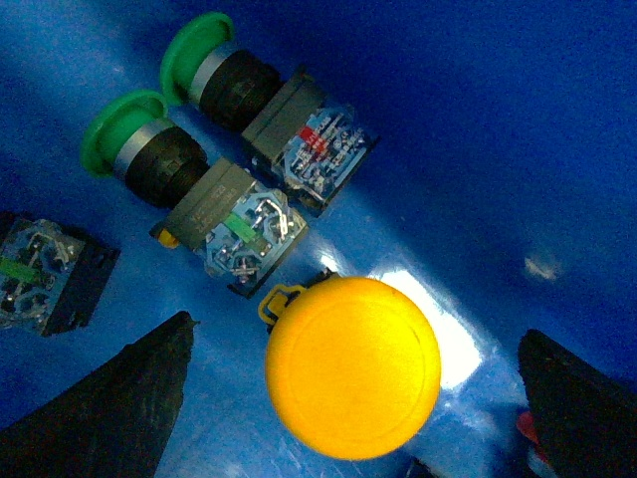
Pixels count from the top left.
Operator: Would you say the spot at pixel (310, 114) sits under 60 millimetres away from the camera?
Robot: no
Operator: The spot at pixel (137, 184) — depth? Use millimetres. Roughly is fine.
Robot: 135 millimetres
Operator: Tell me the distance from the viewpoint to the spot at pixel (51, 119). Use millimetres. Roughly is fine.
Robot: 162 millimetres
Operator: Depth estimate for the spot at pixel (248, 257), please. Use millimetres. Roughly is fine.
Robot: 134 millimetres
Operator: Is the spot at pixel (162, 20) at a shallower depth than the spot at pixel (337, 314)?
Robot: no
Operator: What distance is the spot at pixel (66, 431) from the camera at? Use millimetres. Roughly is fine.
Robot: 63 millimetres
